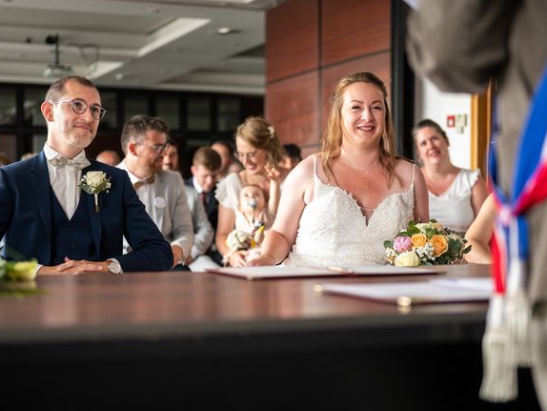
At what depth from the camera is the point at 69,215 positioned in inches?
151

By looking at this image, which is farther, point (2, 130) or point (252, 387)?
point (2, 130)

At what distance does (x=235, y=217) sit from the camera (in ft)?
23.0

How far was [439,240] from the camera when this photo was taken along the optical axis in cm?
387

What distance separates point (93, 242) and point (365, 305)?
7.62 ft

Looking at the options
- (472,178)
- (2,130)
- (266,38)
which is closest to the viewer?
(472,178)

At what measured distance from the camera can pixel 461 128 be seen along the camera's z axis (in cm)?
875

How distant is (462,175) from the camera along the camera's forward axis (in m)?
6.33

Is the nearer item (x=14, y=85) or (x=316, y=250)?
(x=316, y=250)

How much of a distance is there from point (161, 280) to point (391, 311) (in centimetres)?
78

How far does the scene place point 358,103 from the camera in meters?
4.26

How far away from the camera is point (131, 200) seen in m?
3.98

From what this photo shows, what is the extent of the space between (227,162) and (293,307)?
8.75m

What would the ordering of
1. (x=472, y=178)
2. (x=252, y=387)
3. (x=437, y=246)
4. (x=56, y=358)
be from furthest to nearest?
(x=472, y=178)
(x=437, y=246)
(x=252, y=387)
(x=56, y=358)

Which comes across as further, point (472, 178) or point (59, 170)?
point (472, 178)

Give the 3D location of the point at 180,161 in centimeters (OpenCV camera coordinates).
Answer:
(-201, -95, 2049)

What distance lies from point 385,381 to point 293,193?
8.41ft

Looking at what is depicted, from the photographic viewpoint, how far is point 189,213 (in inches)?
244

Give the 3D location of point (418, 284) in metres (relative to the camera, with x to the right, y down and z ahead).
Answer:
(0.31, 0.17, 2.05)

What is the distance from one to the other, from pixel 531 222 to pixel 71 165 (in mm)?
2774

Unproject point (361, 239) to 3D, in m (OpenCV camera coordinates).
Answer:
(0.40, 0.15, 4.25)

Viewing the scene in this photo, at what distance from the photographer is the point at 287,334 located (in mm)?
1447

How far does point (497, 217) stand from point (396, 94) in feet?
25.0
